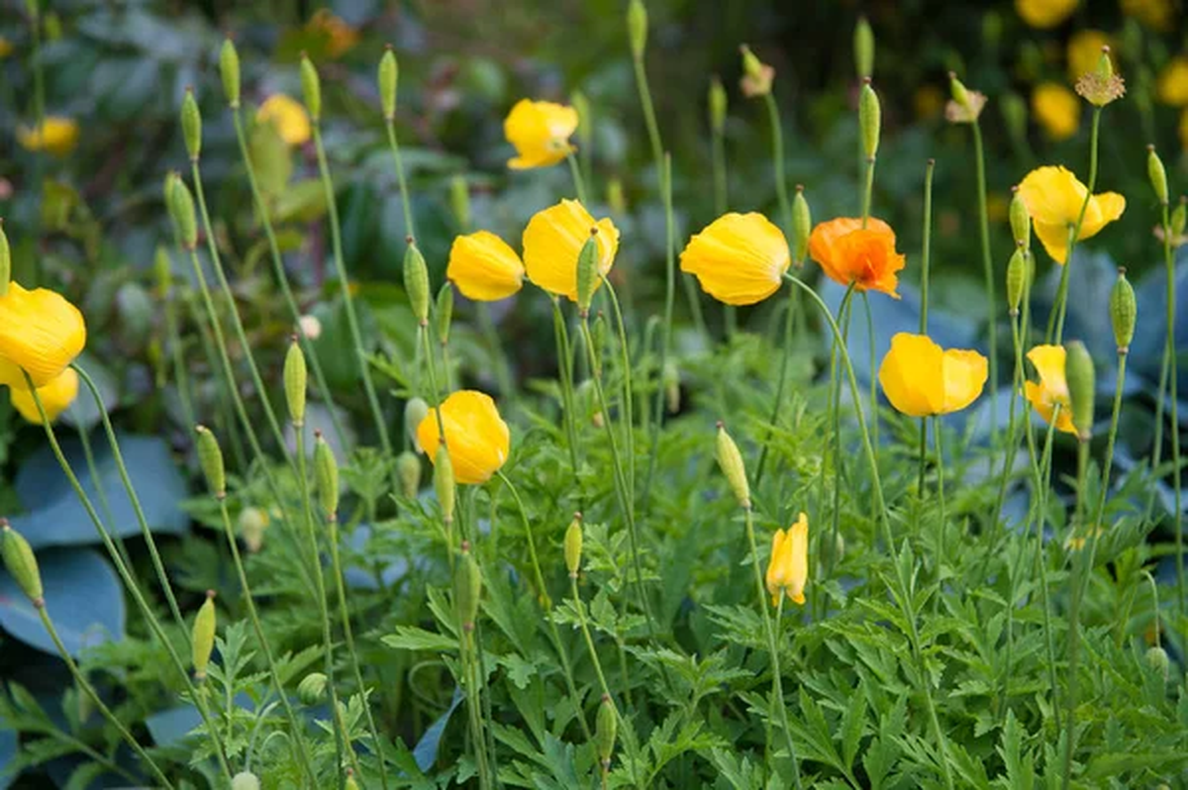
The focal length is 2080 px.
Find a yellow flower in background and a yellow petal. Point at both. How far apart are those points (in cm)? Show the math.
Yellow flower in background: pixel (929, 377), depth ≈ 79.0 cm
Yellow petal: pixel (737, 258), depth ≈ 81.6 cm
Gap across the image ≈ 8.5 cm
Depth gap = 81.6 - 79.0 = 2.6 cm
Distance = sqrt(gap across the image^2 + depth gap^2) = sqrt(8.5^2 + 2.6^2) = 8.9 cm
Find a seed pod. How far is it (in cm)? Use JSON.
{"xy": [1080, 387], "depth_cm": 69.0}
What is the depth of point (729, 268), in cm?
81.9
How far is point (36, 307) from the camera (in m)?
0.778
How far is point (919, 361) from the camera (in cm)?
79.1
